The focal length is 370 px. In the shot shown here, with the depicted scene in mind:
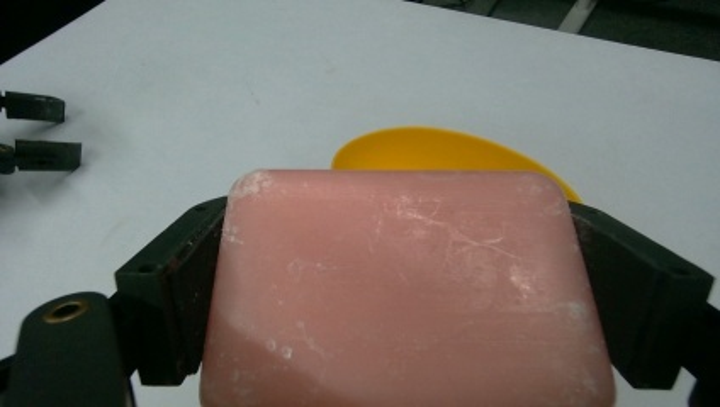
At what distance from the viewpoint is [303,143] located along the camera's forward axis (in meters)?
0.285

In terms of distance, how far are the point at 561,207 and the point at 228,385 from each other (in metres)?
0.070

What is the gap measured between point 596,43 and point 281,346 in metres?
0.356

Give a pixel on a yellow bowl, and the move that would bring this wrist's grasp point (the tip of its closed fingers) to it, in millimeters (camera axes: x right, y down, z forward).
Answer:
(442,148), offset (36, -36, 88)

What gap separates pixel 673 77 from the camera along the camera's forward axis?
271 mm

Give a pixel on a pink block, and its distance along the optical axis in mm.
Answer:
(408, 287), 66 mm

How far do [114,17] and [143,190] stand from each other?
0.303m

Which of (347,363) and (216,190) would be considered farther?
(216,190)

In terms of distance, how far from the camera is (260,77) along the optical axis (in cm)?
33.9

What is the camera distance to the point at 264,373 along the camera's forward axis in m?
0.061

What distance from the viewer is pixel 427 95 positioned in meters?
0.295

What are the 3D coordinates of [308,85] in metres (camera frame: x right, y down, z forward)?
(-0.045, -0.103, 0.323)

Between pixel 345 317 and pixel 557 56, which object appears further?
pixel 557 56

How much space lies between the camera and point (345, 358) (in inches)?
2.42

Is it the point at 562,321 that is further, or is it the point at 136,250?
the point at 136,250

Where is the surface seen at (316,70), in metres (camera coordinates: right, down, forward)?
(-0.039, -0.120, 0.334)

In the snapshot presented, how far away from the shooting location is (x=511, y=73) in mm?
296

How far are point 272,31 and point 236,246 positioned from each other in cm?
36.6

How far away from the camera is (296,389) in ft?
0.197
